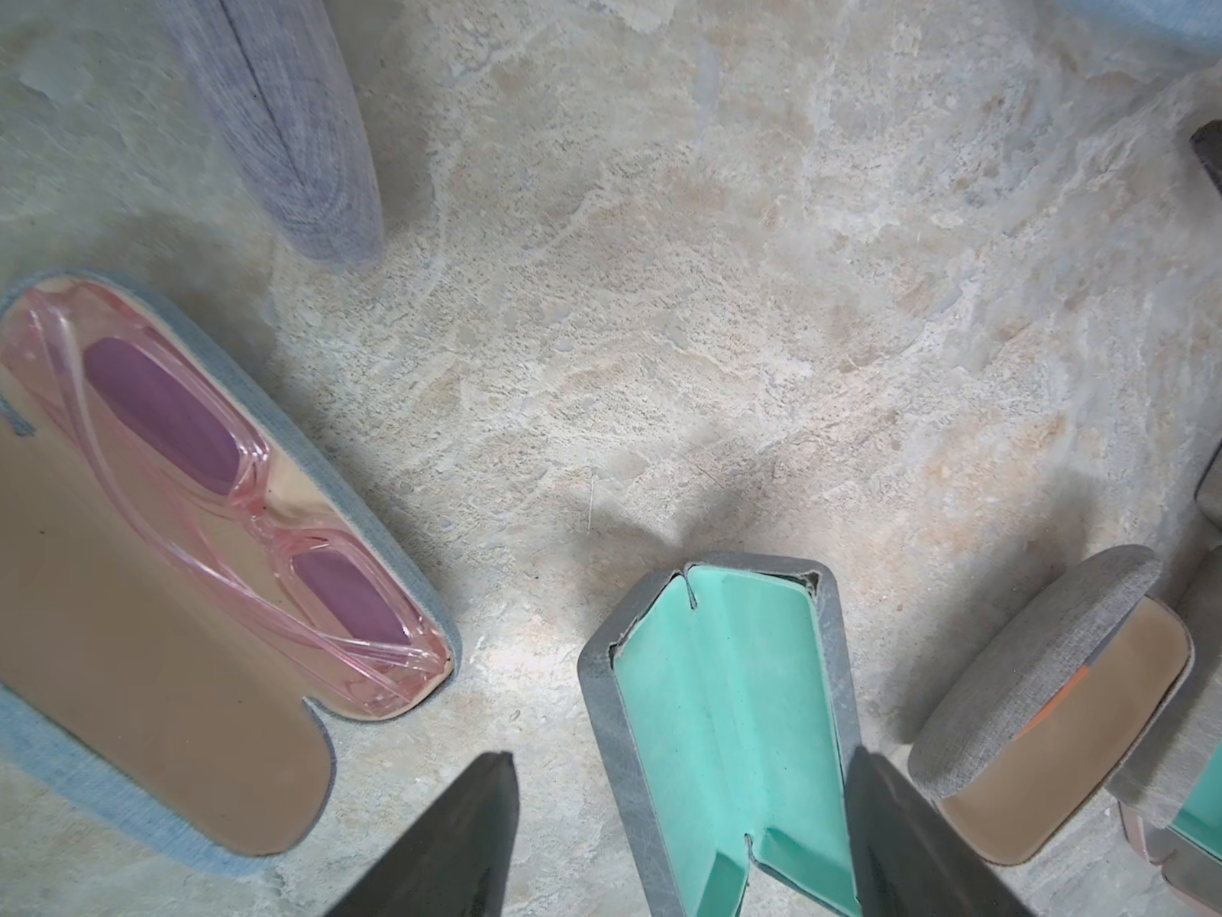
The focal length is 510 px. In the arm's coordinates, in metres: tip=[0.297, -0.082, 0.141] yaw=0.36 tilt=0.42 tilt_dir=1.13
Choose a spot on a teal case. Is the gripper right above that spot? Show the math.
Teal case: pixel (725, 716)
Going straight down, the gripper lands at: (593, 548)
Gap right in the picture ≈ 0.057 m
Gap up in the picture ≈ -0.079 m
Picture right, in the arm's axes = (cos(yaw), sin(yaw)) = (cos(0.36), sin(0.36)) = (0.936, 0.352)
Picture up, in the arm's axes = (-sin(yaw), cos(yaw)) = (-0.352, 0.936)
Move = gap right × picture right + gap up × picture up = 0.057 × (0.936, 0.352) + (-0.079) × (-0.352, 0.936) = (0.081, -0.054) m
Goal = tip + move = (0.297, -0.082) + (0.081, -0.054) = (0.378, -0.136) m
Distance to move = √(0.081² + (-0.054)²) = 0.097 m
Lined up (within 0.02 m)? 0.097 ≥ 0.02, so no
